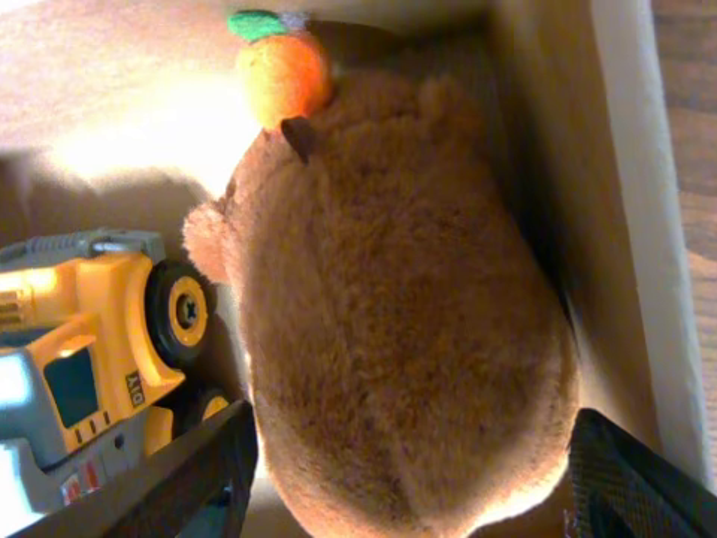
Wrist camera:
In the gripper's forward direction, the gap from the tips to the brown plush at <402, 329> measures 1.3 cm.
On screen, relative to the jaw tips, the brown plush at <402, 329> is higher.
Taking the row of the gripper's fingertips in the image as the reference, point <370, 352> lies above it.
